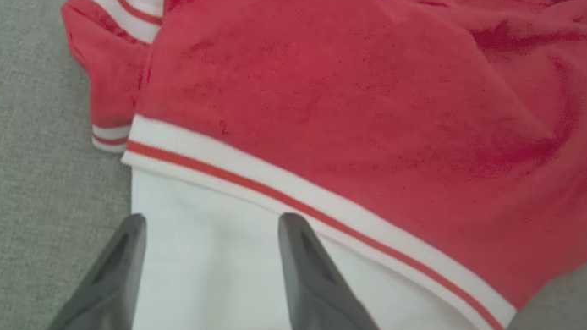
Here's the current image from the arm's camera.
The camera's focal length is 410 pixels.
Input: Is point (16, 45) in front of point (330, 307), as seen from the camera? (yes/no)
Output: no
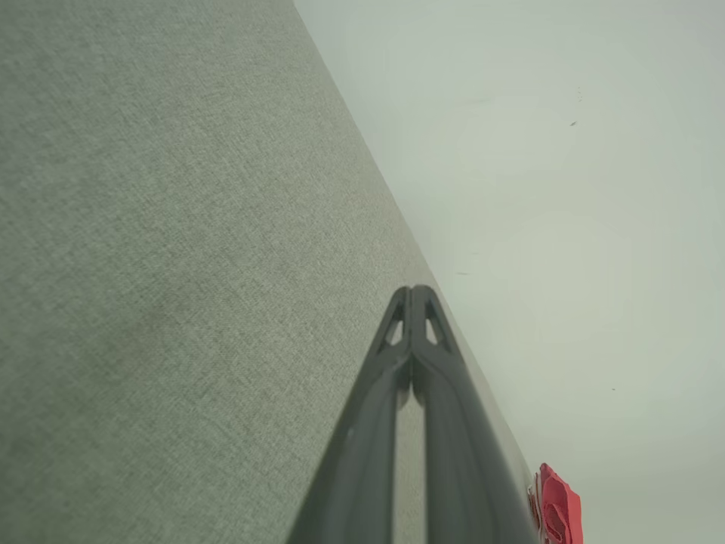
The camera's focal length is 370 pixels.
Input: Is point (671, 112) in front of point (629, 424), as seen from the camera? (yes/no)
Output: yes
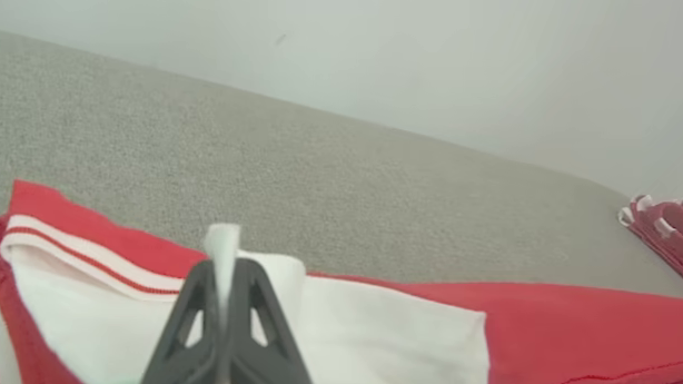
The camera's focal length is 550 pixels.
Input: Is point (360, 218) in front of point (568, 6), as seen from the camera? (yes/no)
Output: yes
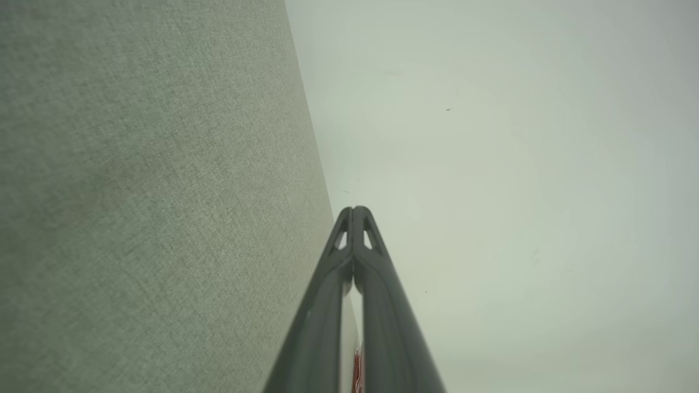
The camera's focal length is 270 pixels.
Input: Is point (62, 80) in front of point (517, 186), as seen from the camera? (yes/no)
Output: yes
